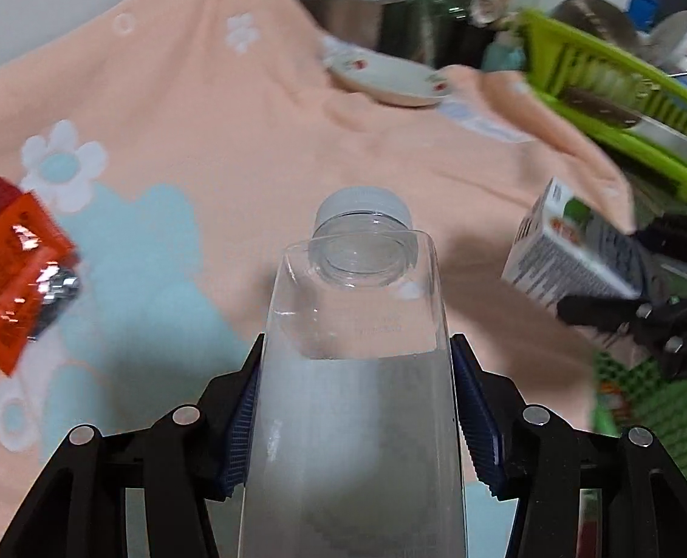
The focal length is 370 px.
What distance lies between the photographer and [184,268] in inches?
9.76

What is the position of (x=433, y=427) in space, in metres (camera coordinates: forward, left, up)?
(0.086, -0.022, -0.037)

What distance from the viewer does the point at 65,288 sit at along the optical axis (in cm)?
21.4

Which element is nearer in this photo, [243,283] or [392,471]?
[392,471]

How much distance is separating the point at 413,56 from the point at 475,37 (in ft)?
0.398

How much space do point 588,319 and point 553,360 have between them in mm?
79

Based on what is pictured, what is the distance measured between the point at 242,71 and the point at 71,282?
28.8 cm

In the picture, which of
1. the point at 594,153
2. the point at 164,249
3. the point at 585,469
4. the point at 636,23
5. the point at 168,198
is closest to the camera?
the point at 585,469

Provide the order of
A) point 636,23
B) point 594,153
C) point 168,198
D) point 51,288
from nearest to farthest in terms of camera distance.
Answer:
point 51,288, point 168,198, point 594,153, point 636,23

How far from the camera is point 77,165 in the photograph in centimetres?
28.4

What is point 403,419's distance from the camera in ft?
0.288

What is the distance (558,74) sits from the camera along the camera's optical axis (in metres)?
0.407

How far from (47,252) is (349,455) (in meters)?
0.240

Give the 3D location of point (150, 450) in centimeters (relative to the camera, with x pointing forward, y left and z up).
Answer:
(6.6, 4.1, -3.7)

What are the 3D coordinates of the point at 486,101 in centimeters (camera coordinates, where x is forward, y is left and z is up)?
(50.6, -22.2, 27.3)

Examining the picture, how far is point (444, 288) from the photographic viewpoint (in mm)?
258

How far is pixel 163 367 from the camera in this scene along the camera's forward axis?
0.652 ft

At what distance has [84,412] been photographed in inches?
6.72

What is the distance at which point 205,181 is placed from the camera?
31.0 cm

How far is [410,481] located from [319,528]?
25 mm

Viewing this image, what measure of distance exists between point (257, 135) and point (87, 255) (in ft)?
0.687

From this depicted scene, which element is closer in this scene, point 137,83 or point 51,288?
point 51,288
